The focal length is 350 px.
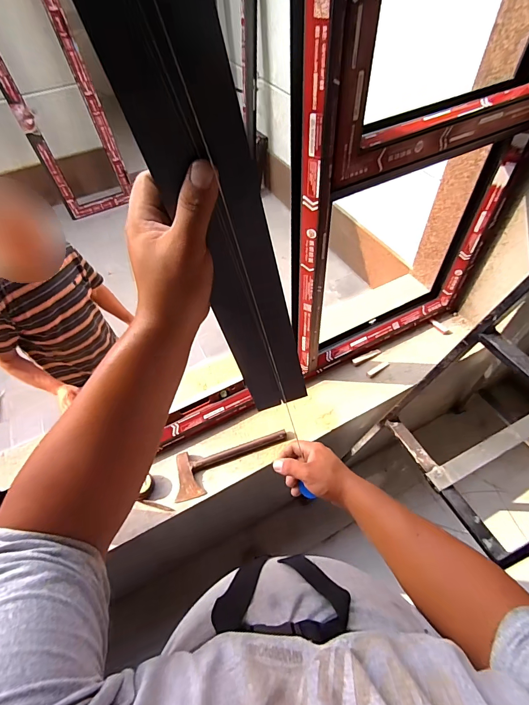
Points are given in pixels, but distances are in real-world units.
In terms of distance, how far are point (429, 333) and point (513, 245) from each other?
381mm

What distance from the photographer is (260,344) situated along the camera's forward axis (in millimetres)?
372

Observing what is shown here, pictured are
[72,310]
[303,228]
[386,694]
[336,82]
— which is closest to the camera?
[386,694]

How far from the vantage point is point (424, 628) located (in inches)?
15.55

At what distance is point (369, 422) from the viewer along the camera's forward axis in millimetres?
1231

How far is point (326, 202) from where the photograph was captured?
709mm

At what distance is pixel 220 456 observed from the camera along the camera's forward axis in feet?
3.553

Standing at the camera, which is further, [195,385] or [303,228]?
[195,385]

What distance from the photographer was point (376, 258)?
2714mm

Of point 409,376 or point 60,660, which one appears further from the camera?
point 409,376

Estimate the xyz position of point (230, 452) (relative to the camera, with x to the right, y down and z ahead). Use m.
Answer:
(-0.107, 0.318, 1.097)

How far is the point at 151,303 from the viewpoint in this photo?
0.945 ft

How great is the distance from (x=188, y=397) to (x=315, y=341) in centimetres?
49.7

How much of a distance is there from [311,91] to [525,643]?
76.1 centimetres

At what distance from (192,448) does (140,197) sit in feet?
3.047

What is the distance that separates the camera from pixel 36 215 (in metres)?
1.234

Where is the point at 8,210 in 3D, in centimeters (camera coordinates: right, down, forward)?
(-85.3, -47.2, 115.1)

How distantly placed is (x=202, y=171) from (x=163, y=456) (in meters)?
0.981

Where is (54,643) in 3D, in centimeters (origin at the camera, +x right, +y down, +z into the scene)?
(-13.6, 18.8, 22.4)

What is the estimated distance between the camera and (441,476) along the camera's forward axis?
34.85 inches

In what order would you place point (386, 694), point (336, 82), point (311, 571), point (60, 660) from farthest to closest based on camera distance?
point (336, 82) → point (311, 571) → point (386, 694) → point (60, 660)

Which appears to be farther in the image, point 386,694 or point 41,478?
point 41,478

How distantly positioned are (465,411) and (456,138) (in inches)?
54.18
